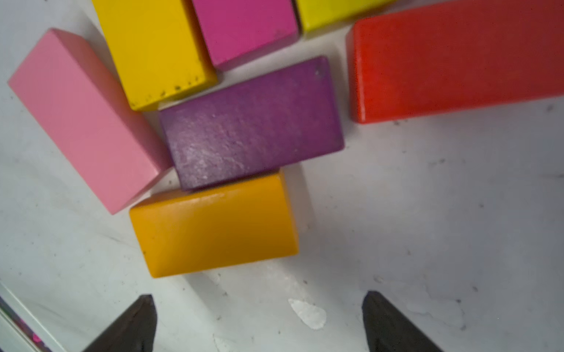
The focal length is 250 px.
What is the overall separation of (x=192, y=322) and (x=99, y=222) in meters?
0.063

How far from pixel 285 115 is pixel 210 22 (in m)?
0.036

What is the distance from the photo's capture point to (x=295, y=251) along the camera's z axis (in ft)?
0.300

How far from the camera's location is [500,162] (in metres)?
0.095

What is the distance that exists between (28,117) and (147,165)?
68mm

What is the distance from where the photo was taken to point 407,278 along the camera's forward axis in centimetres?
10.7

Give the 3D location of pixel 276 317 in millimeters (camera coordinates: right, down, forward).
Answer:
(-3, 60, 115)

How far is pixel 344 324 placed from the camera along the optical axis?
114mm

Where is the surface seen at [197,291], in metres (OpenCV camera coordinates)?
(-0.041, 0.051, 0.114)

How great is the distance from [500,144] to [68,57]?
152 millimetres

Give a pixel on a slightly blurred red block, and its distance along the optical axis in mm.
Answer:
(469, 46), 73 mm

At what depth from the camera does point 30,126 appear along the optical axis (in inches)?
3.88

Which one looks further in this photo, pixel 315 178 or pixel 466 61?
pixel 315 178

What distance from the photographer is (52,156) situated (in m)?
0.101

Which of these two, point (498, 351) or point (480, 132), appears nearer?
point (480, 132)

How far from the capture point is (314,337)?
117mm

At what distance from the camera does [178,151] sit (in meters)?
0.084

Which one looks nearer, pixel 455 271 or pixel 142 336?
pixel 142 336
